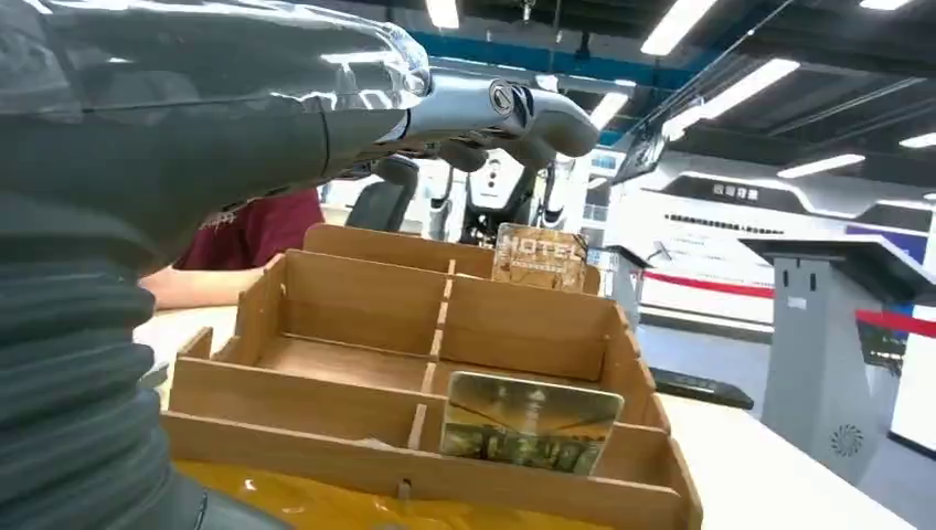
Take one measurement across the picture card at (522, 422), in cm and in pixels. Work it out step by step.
Actual span ≈ 4.5 cm
Edge pixels: (445, 411), (607, 434)
Apparent span = sqrt((607 - 445)^2 + (434 - 411)^2) = 164 px
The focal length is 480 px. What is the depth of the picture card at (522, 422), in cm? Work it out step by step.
Depth = focal length * actual span / apparent span = 480 * 4.5 / 164 = 13.2 cm
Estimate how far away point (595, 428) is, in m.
0.13
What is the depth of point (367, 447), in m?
0.14
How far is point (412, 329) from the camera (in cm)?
24.2
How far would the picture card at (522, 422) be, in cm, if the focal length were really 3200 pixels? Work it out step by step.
Depth = focal length * actual span / apparent span = 3200 * 4.5 / 164 = 87.8 cm
